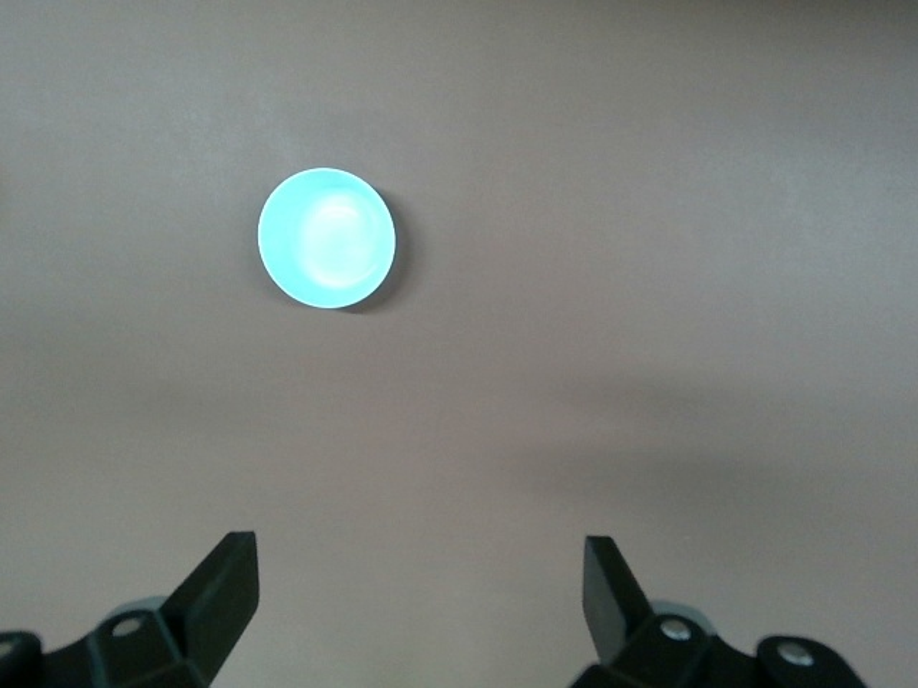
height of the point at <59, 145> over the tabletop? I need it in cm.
around 0.0cm
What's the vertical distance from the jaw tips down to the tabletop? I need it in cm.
around 38.1cm
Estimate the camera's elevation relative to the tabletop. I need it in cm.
around 53.0cm
